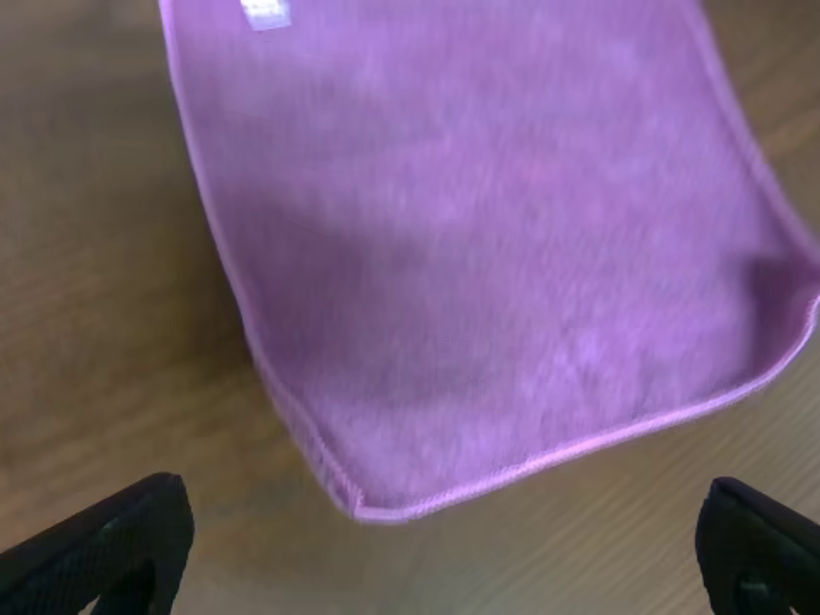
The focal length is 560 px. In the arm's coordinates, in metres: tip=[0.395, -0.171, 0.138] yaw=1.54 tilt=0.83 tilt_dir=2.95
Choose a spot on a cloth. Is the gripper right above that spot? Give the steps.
Cloth: pixel (532, 274)
Spot straight below the gripper: (376, 512)
Error right in the image ≈ 0.071 m
Error up in the image ≈ 0.112 m
Image right, in the arm's axes = (cos(yaw), sin(yaw)) = (cos(1.54), sin(1.54)) = (0.031, 1.000)
Image up, in the arm's axes = (-sin(yaw), cos(yaw)) = (-1.000, 0.031)
Move = error right × image right + error up × image up = 0.071 × (0.031, 1.000) + 0.112 × (-1.000, 0.031) = (-0.110, 0.074) m
New position = tip + move = (0.395, -0.171) + (-0.110, 0.074) = (0.285, -0.097) m
Distance to move = √((-0.110)² + 0.074²) = 0.133 m
Lined up (within 0.02 m)? 0.133 ≥ 0.02, so no
